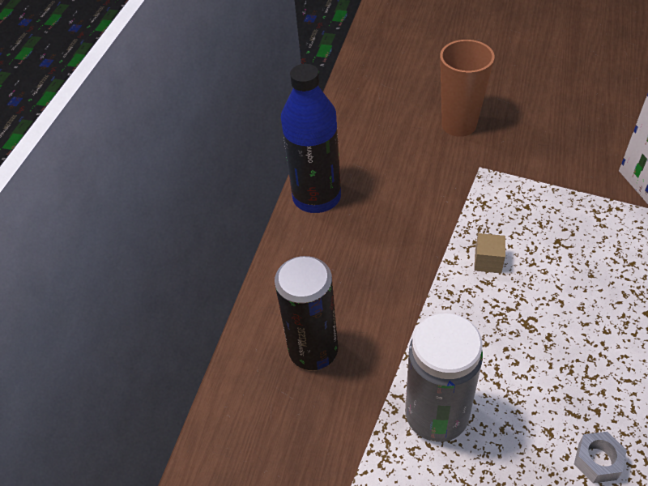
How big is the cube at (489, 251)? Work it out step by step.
Physical size ~ 4.2 cm
Opposite edges: (488, 271), (491, 234)
Apparent size = sqrt((491 - 488)**2 + (271 - 234)**2) = 37 px
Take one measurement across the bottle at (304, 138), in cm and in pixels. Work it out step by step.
Physical size ~ 6.1 cm
Opposite edges: (284, 140), (337, 136)
Apparent size = sqrt((337 - 284)**2 + (140 - 136)**2) = 53 px
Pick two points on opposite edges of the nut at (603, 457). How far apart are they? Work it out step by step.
Physical size ~ 4.1 cm
Opposite edges: (577, 452), (624, 462)
Apparent size = sqrt((624 - 577)**2 + (462 - 452)**2) = 48 px
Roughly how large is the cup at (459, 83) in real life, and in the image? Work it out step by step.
Physical size ~ 12.2 cm
Opposite edges: (447, 132), (471, 39)
Apparent size = sqrt((471 - 447)**2 + (132 - 39)**2) = 96 px
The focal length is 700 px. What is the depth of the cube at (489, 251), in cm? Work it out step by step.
Depth = focal length * physical size / apparent size = 700 * 4.2 / 37 = 79.5 cm
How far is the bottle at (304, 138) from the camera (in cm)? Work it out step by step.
Depth = focal length * physical size / apparent size = 700 * 6.1 / 53 = 80.6 cm
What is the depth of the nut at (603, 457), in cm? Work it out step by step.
Depth = focal length * physical size / apparent size = 700 * 4.1 / 48 = 59.8 cm
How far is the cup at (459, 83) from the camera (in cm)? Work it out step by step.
Depth = focal length * physical size / apparent size = 700 * 12.2 / 96 = 89.0 cm
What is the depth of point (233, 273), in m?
1.408
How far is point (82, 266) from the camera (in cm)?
86.1
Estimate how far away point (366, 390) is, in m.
0.716
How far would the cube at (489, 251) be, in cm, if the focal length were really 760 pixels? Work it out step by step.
Depth = focal length * physical size / apparent size = 760 * 4.2 / 37 = 86.3 cm
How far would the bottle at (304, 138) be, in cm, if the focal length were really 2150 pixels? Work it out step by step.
Depth = focal length * physical size / apparent size = 2150 * 6.1 / 53 = 247.5 cm
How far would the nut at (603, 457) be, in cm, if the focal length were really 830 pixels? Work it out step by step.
Depth = focal length * physical size / apparent size = 830 * 4.1 / 48 = 70.9 cm
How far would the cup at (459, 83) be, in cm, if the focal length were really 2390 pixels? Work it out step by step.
Depth = focal length * physical size / apparent size = 2390 * 12.2 / 96 = 303.7 cm
